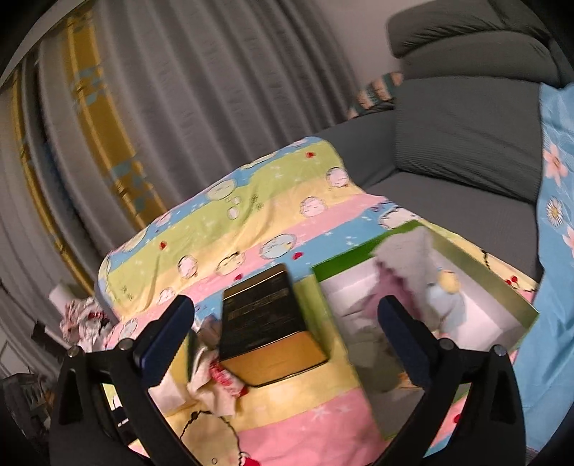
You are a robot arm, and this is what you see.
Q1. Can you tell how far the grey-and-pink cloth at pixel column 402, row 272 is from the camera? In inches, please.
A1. 6.8

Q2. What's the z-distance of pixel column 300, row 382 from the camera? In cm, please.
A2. 24.9

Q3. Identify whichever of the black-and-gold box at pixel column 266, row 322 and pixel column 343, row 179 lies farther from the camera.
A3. pixel column 343, row 179

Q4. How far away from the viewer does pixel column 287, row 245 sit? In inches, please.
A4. 22.1

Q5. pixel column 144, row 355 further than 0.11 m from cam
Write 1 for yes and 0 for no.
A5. 0

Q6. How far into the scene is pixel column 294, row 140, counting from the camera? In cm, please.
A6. 113.6

